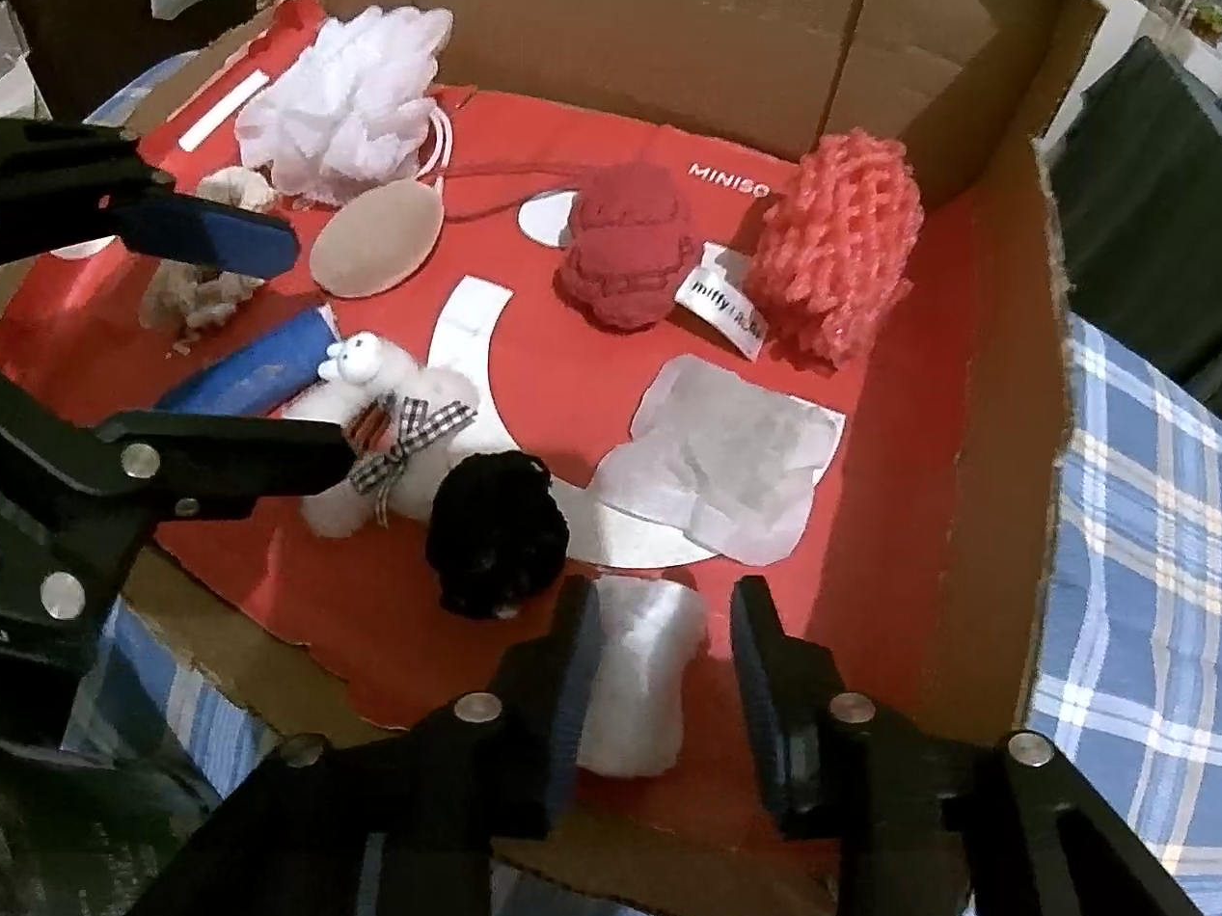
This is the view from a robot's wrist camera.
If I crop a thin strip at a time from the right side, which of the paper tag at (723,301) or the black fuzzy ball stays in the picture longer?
the black fuzzy ball
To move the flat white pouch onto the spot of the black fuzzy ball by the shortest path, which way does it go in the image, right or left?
left
